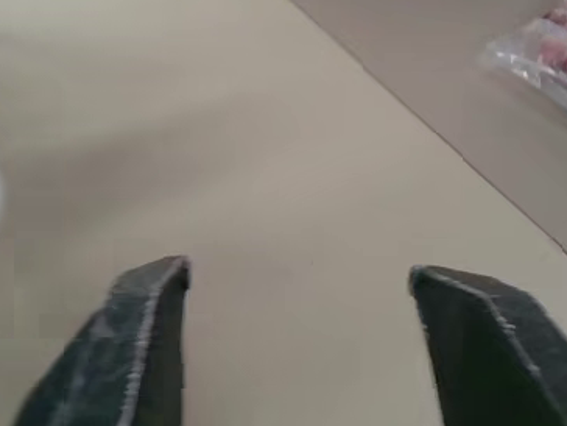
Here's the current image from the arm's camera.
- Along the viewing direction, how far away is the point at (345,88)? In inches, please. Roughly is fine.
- It's roughly 13 in from the lens.
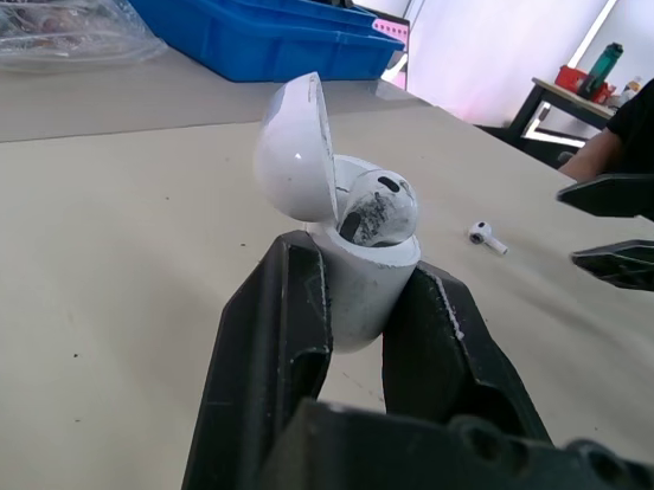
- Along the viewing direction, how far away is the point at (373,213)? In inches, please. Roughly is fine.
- It's roughly 3 in from the lens.
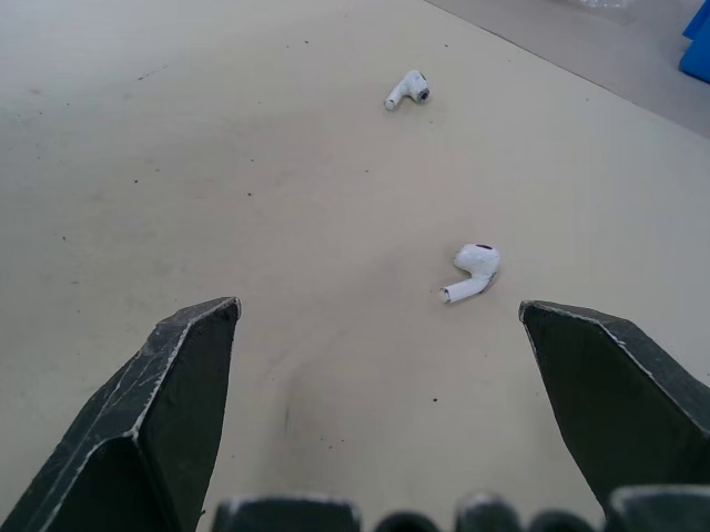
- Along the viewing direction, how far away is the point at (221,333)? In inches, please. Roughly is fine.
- It's roughly 4 in from the lens.
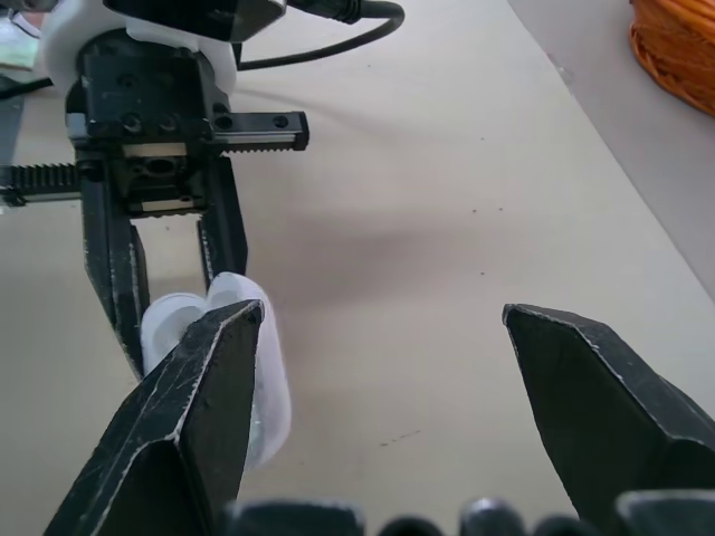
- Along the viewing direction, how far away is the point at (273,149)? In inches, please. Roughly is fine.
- It's roughly 6 in from the lens.
